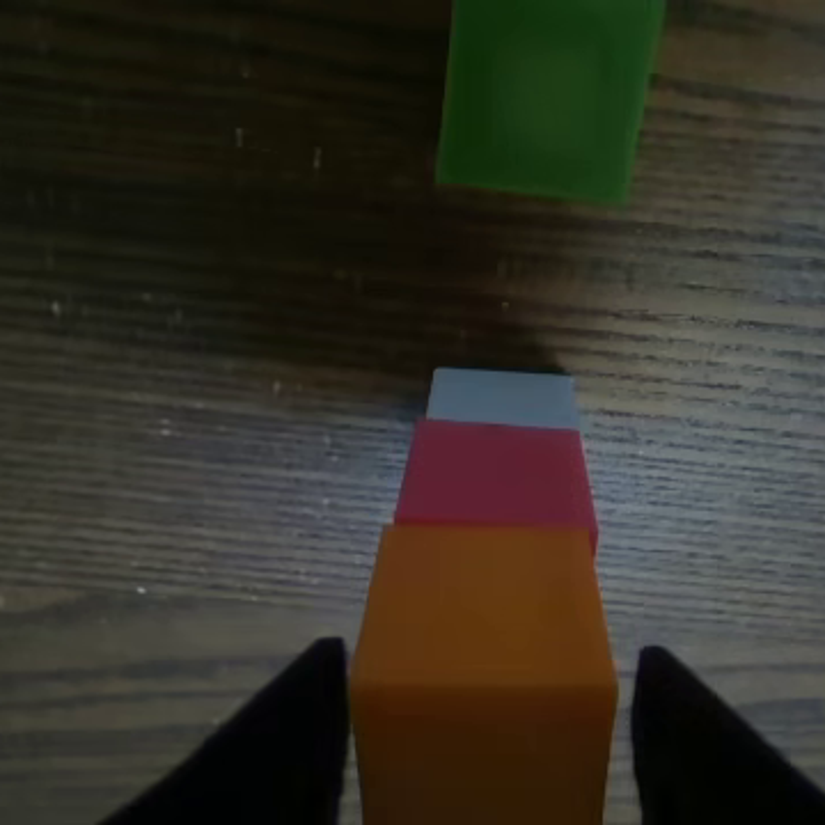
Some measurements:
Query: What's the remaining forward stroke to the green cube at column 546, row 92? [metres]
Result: around 0.033 metres
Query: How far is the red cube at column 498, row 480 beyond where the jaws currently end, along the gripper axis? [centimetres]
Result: around 1.9 centimetres
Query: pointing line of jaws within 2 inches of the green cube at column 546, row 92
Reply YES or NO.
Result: NO
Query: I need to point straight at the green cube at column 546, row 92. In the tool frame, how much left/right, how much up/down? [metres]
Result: right: 0.006 metres; up: 0.069 metres
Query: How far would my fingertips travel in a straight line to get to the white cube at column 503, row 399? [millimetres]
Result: around 50 millimetres
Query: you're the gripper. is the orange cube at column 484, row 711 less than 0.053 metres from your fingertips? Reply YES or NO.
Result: YES
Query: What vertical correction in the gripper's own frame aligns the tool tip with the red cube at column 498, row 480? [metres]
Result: up: 0.020 metres
